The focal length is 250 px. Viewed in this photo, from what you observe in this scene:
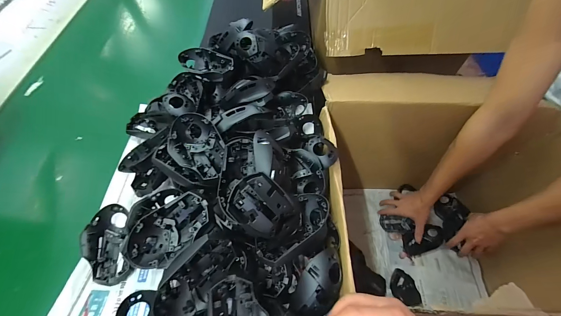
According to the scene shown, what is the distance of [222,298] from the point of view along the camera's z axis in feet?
1.041

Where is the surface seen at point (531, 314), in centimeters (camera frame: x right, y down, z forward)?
(32.0, 19.9, 31.8)

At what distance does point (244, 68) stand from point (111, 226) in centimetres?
43.1

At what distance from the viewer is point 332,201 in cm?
41.6

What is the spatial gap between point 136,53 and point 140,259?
3.733 feet

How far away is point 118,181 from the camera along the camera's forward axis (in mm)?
465

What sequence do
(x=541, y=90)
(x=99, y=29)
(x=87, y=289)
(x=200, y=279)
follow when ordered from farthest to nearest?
(x=99, y=29)
(x=541, y=90)
(x=87, y=289)
(x=200, y=279)

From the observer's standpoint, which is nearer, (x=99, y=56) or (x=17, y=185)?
(x=17, y=185)

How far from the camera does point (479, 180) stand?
0.744 m

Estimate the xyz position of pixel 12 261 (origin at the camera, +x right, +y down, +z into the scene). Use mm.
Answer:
(-434, 168, 403)

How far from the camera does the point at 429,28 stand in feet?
1.945

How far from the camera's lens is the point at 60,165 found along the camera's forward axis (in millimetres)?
512

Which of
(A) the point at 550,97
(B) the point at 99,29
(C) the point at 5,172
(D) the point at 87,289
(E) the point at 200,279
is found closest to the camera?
(E) the point at 200,279

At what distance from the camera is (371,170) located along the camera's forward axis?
80.3cm

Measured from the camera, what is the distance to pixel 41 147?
0.515 m

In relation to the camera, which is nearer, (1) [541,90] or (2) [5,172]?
(1) [541,90]

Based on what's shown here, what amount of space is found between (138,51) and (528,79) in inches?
53.52

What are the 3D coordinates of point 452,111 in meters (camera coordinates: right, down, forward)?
(0.369, -0.101, 0.534)

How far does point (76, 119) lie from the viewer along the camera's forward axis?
60.6 cm

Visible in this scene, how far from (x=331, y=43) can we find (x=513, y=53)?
34.8 cm

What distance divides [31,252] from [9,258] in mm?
26

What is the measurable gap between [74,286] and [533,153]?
920 millimetres
